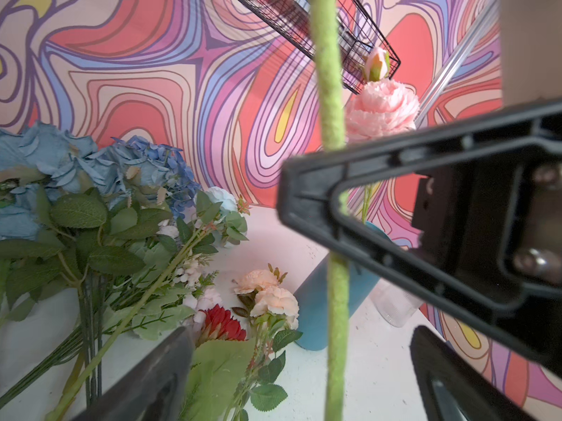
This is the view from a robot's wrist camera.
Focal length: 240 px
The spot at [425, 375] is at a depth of 81 mm.
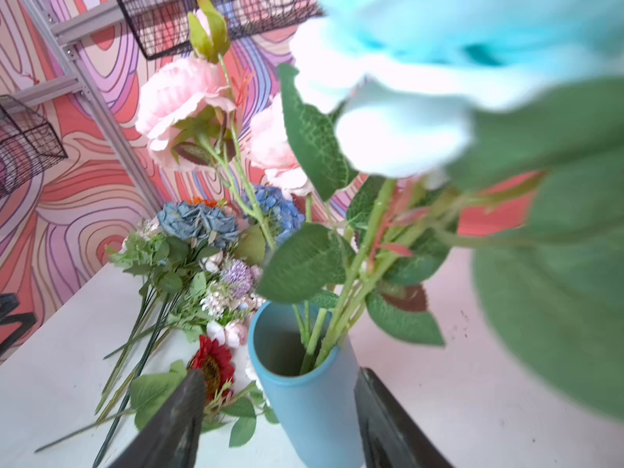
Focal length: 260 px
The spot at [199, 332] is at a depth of 396 mm.
